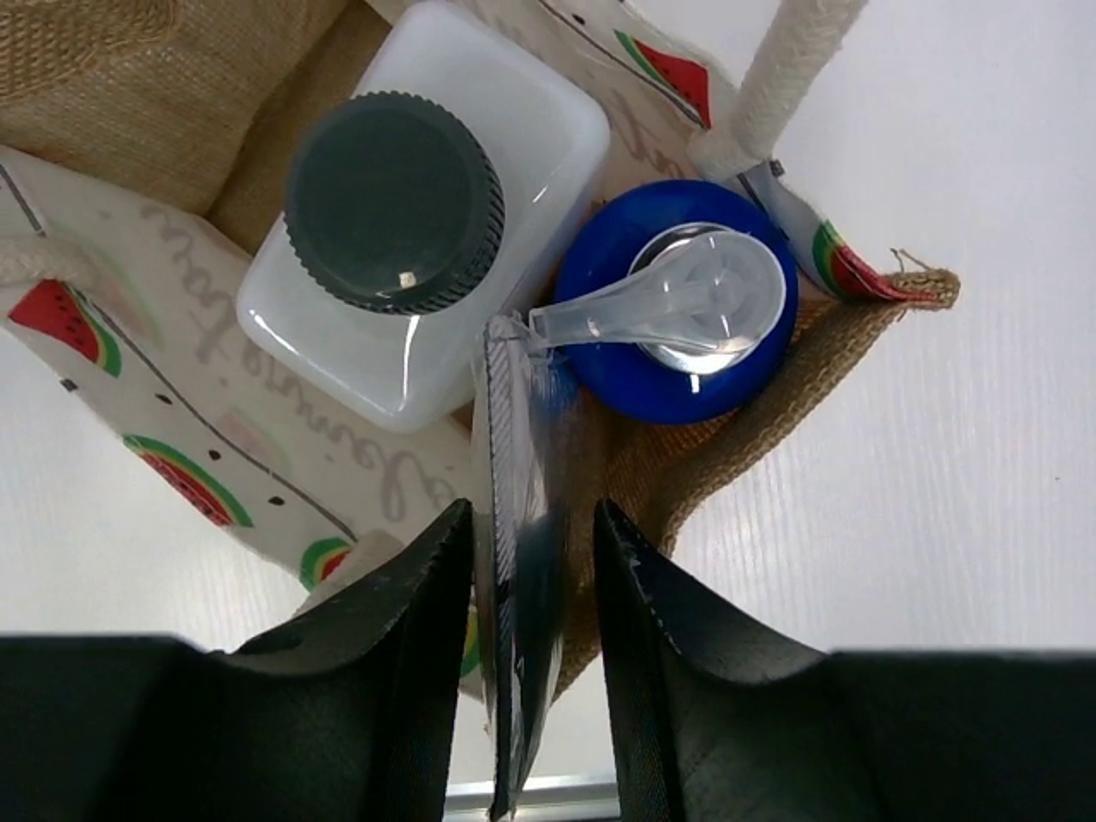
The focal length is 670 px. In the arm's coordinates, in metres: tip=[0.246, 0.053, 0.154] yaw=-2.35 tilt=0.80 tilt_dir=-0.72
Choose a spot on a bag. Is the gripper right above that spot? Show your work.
Bag: pixel (112, 112)
Going straight down, the gripper lands at: (531, 507)
Error right in the picture ≈ -0.110 m
Error up in the picture ≈ 0.095 m
Picture right, in the arm's axes = (cos(yaw), sin(yaw)) = (cos(-2.35), sin(-2.35)) = (-0.703, -0.711)
Picture up, in the arm's axes = (-sin(yaw), cos(yaw)) = (0.711, -0.703)
Move = error right · picture right + error up · picture up = -0.110 · (-0.703, -0.711) + 0.095 · (0.711, -0.703) = (0.145, 0.011) m
Goal = tip + move = (0.246, 0.053) + (0.145, 0.011) = (0.391, 0.064) m
Distance to move = √(0.145² + 0.011²) = 0.145 m
Lined up (within 0.02 m)? 0.145 ≥ 0.02, so no
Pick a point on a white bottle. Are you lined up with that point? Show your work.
White bottle: pixel (439, 196)
Going straight down, the gripper lands at: (531, 507)
Error right in the picture ≈ -0.012 m
Error up in the picture ≈ 0.057 m
Picture right, in the arm's axes = (cos(yaw), sin(yaw)) = (cos(-2.35), sin(-2.35)) = (-0.703, -0.711)
Picture up, in the arm's axes = (-sin(yaw), cos(yaw)) = (0.711, -0.703)
Move = error right · picture right + error up · picture up = -0.012 · (-0.703, -0.711) + 0.057 · (0.711, -0.703) = (0.049, -0.032) m
Goal = tip + move = (0.246, 0.053) + (0.049, -0.032) = (0.295, 0.021) m
Distance to move = √(0.049² + (-0.032)²) = 0.059 m
Lined up (within 0.02 m)? 0.059 ≥ 0.02, so no
